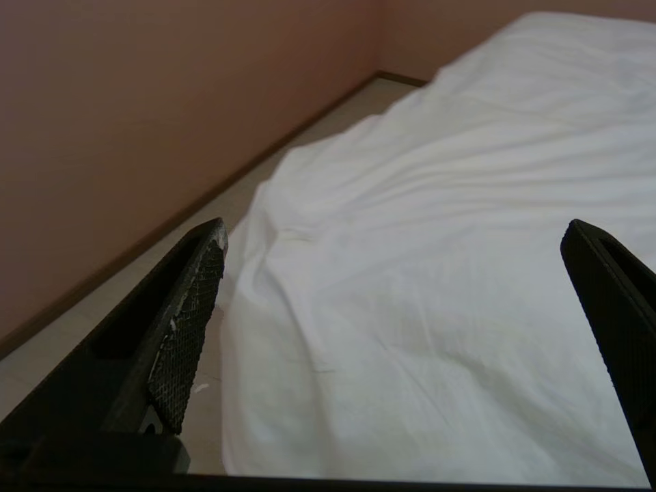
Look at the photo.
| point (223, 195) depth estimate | 1.601m |
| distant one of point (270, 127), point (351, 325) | point (270, 127) |
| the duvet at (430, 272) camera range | 0.474m |
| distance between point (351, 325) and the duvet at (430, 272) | 0.102m |
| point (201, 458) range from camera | 0.882m |
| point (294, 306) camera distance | 0.475m |
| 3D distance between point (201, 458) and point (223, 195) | 0.941m |
